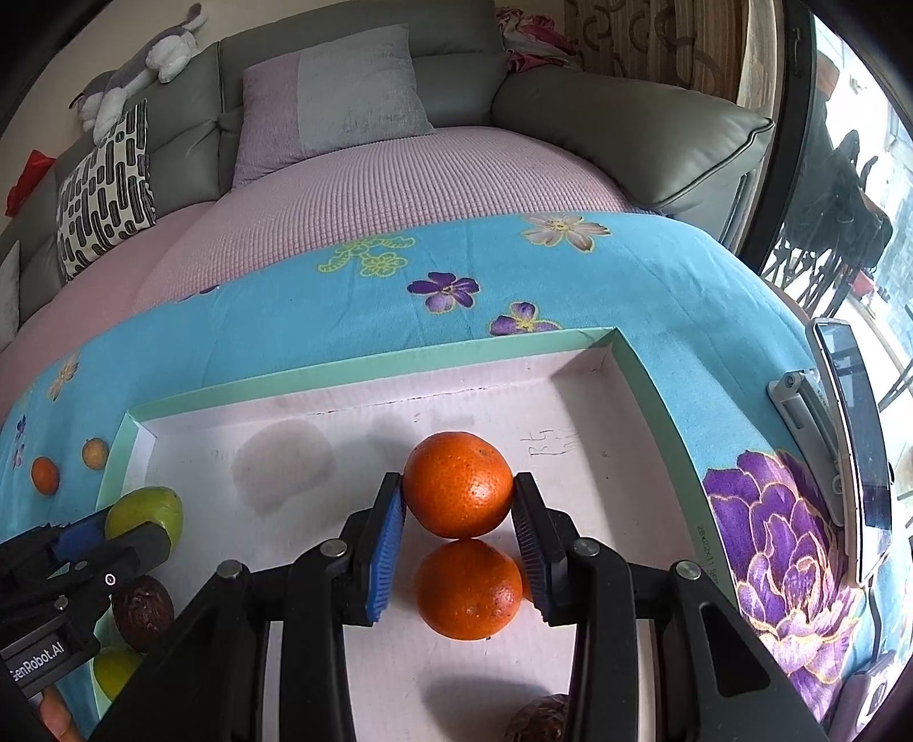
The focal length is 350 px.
Operator: I'd like to know the width of the orange at (457, 483).
Robot: 3.6 centimeters
Operator: Say the depth of the orange at (457, 483).
Robot: 10.5 centimeters
